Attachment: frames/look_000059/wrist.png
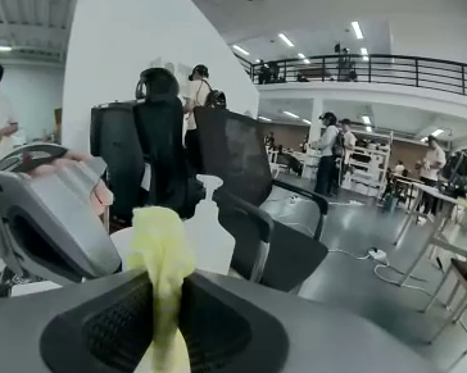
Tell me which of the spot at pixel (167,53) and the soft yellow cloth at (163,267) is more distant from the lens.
spot at pixel (167,53)
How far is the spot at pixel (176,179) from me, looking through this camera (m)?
0.97
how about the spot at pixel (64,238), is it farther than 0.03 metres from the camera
yes
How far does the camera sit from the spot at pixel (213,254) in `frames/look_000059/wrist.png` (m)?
0.28
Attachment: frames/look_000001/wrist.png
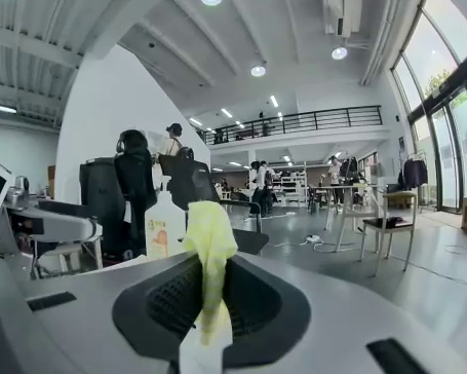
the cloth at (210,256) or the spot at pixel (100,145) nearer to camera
cloth at (210,256)
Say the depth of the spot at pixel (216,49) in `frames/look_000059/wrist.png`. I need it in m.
2.94
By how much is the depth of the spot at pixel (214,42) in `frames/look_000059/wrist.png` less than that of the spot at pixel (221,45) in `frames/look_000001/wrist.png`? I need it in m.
1.14
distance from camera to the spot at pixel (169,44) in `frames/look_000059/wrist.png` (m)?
2.15
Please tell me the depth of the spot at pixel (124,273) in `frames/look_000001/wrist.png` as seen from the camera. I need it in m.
0.06
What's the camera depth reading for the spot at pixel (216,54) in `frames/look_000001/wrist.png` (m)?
4.44
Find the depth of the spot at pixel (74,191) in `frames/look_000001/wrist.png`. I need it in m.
1.13
